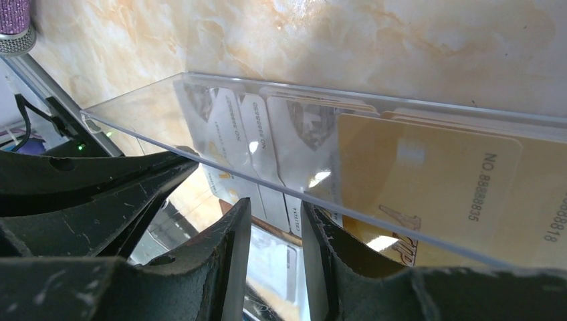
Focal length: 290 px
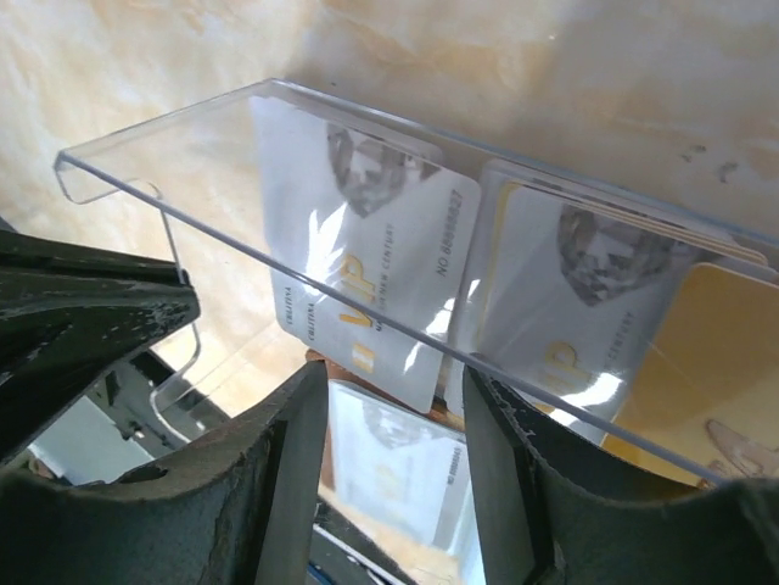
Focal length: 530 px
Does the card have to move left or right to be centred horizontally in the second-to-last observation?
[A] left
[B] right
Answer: A
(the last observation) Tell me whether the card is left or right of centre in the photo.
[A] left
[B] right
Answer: B
